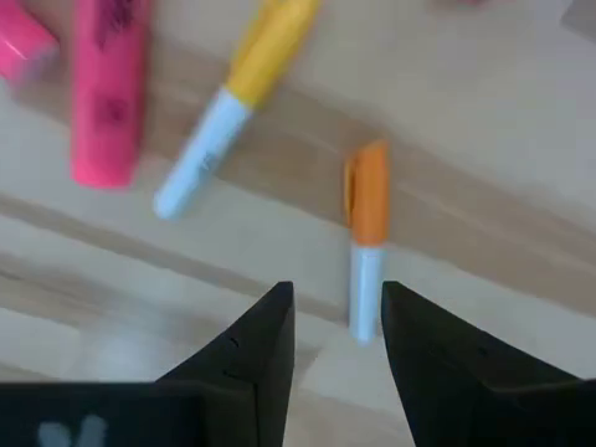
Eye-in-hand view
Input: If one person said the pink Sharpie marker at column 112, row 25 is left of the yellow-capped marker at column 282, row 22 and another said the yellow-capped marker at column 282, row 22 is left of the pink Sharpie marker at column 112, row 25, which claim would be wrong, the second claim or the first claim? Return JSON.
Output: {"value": "the second claim"}
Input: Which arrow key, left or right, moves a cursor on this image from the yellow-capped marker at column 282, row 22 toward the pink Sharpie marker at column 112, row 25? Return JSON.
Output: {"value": "left"}
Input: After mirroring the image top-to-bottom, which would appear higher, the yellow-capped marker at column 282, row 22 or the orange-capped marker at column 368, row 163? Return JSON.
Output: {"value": "the orange-capped marker"}
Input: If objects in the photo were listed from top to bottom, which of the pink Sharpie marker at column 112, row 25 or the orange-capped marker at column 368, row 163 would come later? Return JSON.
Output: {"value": "the orange-capped marker"}
